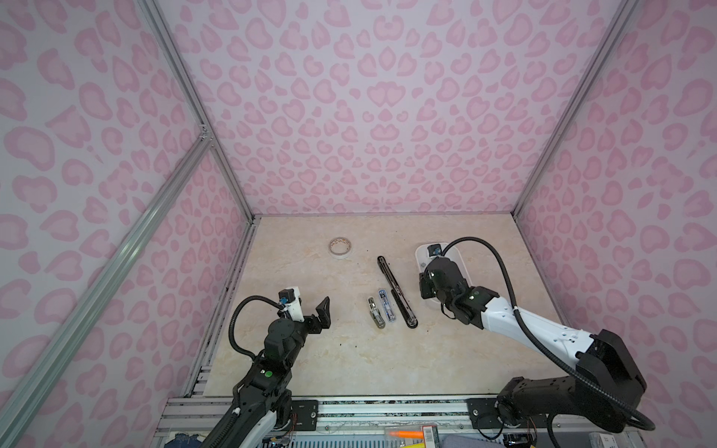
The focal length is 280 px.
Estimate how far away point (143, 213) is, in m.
0.696
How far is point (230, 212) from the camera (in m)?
1.137
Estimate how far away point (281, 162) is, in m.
1.071
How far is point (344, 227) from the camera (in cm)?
119.4
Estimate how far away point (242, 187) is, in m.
1.155
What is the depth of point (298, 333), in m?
0.702
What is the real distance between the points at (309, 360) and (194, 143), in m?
0.778
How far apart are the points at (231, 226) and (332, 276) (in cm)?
47.8
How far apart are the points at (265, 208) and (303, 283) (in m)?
0.435
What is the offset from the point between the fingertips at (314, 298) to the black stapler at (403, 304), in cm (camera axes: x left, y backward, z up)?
-27.5, -11.3, -4.4
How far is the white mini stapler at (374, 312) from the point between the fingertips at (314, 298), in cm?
21.4
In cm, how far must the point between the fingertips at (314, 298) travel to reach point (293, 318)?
10.3
